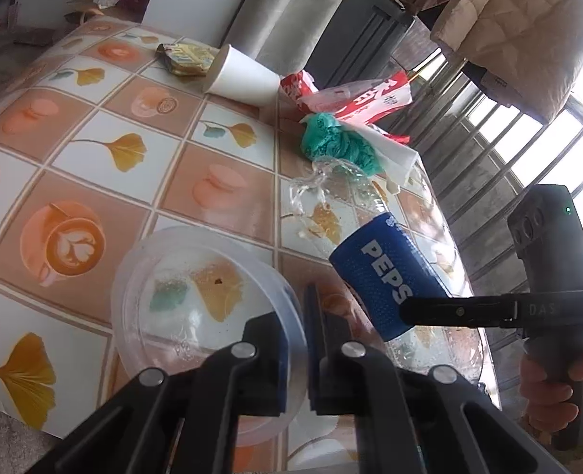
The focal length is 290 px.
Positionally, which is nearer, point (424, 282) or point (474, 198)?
point (424, 282)

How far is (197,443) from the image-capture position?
0.05m

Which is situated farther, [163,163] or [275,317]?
[163,163]

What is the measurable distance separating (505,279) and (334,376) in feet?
3.76

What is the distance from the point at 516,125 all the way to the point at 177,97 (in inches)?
51.73

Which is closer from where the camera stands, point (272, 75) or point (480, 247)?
point (272, 75)

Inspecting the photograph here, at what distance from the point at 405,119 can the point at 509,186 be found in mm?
914

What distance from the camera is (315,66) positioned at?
0.89m

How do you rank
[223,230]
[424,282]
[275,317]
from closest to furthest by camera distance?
1. [275,317]
2. [424,282]
3. [223,230]

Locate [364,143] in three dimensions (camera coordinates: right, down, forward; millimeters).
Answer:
(89, -113, 337)

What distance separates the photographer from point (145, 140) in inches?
9.23

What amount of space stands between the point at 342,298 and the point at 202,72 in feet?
1.13

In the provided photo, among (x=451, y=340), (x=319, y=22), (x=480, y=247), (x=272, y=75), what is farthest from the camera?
(x=480, y=247)

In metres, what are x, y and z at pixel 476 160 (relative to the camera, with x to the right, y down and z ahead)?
(0.852, -0.340, 1.120)

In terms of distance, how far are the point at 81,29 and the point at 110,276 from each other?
47.6cm

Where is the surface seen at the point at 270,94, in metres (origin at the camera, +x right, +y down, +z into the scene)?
(-0.027, -0.184, 0.348)

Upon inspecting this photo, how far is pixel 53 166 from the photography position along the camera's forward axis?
0.17 m

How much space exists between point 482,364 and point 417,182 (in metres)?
0.35

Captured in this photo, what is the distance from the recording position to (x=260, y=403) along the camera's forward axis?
0.07 metres

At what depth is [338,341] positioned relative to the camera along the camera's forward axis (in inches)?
3.50

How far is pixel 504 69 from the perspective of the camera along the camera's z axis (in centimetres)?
61.6

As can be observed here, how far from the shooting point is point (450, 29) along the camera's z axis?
0.64 meters

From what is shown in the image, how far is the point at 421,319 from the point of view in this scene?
0.17 meters
